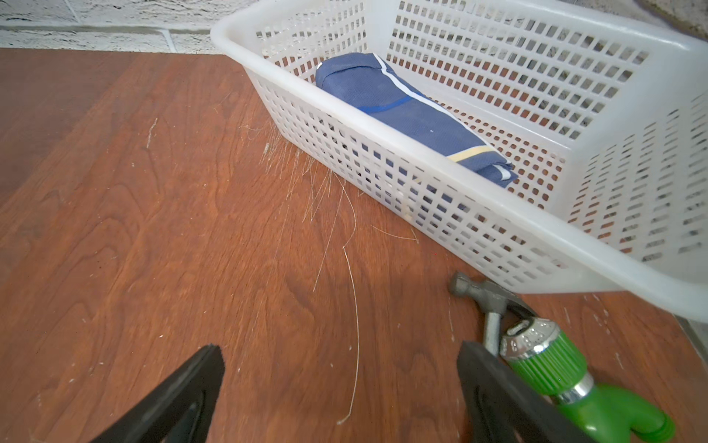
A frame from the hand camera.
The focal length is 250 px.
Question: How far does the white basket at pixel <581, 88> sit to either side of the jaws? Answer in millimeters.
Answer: About 228 mm to the right, I think.

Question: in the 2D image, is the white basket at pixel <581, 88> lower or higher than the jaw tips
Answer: The white basket at pixel <581, 88> is higher in the 2D image.

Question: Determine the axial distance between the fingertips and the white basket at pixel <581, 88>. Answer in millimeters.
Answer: Around 209 mm forward.

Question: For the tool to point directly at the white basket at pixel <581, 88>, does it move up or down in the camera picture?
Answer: I'd say up.

